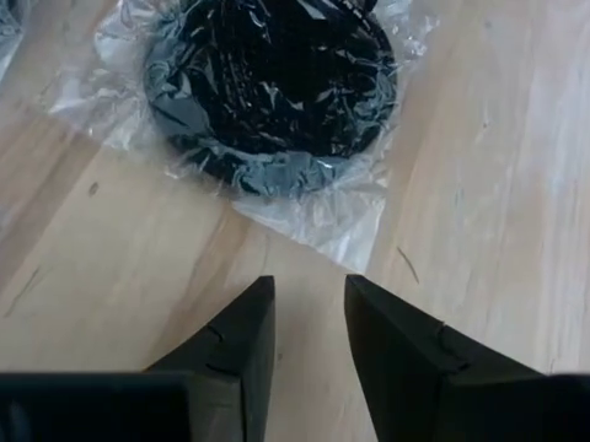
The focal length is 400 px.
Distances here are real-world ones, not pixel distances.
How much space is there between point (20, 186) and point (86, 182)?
0.050 feet

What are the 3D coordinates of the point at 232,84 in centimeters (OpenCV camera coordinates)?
(-1.9, -4.2, 12.2)

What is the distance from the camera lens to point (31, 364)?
0.09 m

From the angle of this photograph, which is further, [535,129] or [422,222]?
[535,129]

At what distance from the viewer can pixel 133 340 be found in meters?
0.10

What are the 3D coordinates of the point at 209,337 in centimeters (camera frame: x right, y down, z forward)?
(-1.5, 2.0, 6.9)

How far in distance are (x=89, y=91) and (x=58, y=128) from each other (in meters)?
0.01

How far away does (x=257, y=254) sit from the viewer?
0.12 meters

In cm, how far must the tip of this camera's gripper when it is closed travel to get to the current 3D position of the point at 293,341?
1.6

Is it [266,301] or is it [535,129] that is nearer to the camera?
[266,301]

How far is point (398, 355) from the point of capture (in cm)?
7.2

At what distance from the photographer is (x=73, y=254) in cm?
9.6

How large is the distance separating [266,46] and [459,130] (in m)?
0.09

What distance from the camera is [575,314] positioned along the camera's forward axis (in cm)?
16.5

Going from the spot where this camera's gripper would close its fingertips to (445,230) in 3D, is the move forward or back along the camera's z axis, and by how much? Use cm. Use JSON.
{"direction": "forward", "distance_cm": 3.9}

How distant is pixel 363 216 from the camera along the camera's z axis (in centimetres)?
13.5

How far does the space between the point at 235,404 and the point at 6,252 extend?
0.241ft

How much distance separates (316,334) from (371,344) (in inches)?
1.37

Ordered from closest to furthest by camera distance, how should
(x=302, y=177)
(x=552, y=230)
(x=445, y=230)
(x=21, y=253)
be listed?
(x=21, y=253)
(x=302, y=177)
(x=445, y=230)
(x=552, y=230)

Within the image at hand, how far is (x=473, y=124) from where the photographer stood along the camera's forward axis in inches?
6.66

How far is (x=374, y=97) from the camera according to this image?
0.14 meters

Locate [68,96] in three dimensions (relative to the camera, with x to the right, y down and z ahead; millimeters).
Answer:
(-62, -34, 105)

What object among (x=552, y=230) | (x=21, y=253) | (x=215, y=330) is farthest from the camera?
(x=552, y=230)

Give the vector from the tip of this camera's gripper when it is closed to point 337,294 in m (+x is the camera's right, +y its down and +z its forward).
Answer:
(0.009, 0.003, 0.014)

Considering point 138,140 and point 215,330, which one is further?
point 138,140

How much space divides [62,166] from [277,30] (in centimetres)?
8.1

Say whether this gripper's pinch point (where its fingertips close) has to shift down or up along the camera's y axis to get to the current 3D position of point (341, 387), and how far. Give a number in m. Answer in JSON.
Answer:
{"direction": "down", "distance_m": 0.029}
